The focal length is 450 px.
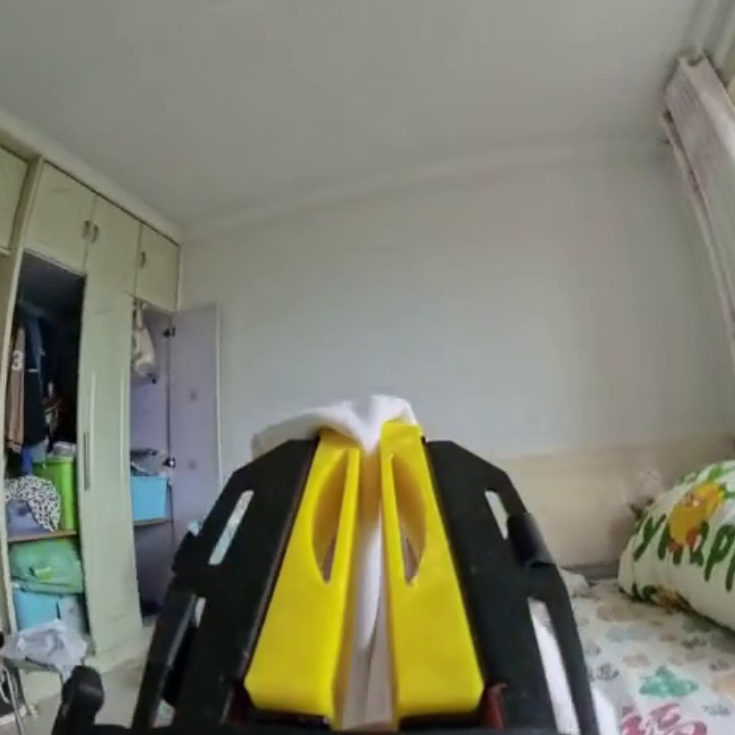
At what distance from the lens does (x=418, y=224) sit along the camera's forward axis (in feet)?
9.238

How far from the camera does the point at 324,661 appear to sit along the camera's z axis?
0.190 ft

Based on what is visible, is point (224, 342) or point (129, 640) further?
point (224, 342)

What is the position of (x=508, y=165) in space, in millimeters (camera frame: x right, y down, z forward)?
(907, -1331, 2726)

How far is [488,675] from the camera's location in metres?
0.054

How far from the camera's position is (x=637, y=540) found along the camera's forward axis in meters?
1.502

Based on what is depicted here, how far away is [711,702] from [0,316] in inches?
126.68

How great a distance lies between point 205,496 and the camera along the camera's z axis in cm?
279.1

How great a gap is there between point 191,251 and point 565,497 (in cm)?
315.4

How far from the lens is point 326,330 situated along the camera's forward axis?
9.285ft

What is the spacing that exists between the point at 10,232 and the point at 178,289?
142.0cm

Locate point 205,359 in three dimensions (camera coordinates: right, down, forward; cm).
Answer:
(-115.1, -7.6, 308.7)

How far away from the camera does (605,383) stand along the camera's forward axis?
7.403 ft

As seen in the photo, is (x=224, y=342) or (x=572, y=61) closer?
(x=572, y=61)

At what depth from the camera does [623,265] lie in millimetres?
2370

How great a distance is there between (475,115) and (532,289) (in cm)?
108.4

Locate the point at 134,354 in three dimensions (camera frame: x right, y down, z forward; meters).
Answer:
(-1.599, -0.123, 2.856)

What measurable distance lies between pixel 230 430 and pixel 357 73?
2267 millimetres

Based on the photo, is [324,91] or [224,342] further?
[224,342]

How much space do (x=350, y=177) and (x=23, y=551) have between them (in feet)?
9.965

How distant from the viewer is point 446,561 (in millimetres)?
75
